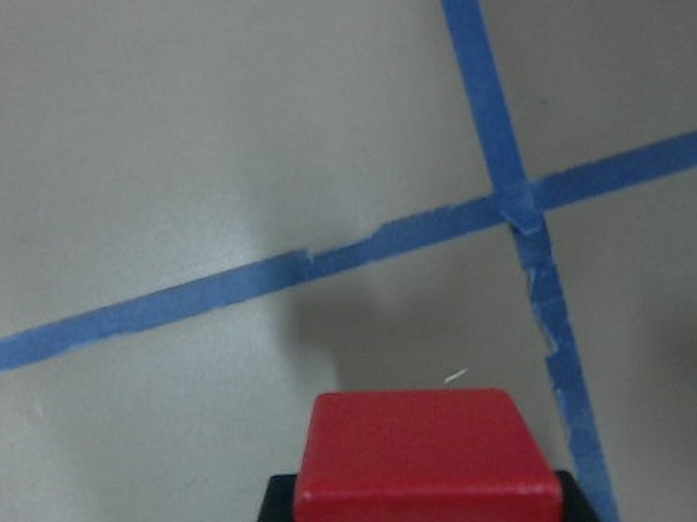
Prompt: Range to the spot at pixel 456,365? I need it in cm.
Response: Approximately 20.6 cm.

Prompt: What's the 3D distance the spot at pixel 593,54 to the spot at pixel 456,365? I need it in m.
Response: Looks like 0.098 m.

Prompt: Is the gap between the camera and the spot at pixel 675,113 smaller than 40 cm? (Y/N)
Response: Y.

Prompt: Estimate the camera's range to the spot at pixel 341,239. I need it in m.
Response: It's roughly 0.202 m from the lens.

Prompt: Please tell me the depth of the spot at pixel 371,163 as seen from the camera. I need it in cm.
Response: It's 19.9 cm away.

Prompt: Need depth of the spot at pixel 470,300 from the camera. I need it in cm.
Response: 20.3 cm or so.

